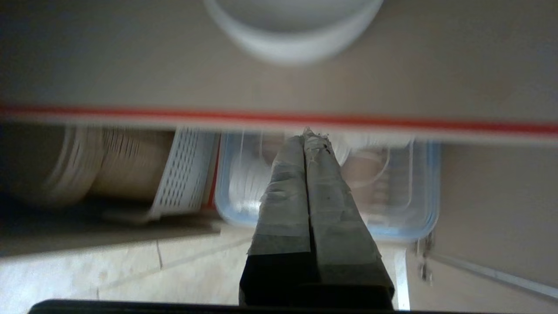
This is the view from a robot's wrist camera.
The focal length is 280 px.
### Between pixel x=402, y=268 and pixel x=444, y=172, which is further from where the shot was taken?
pixel x=402, y=268

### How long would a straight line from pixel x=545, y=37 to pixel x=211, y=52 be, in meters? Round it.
about 0.24 metres

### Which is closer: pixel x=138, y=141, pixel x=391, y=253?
pixel x=138, y=141

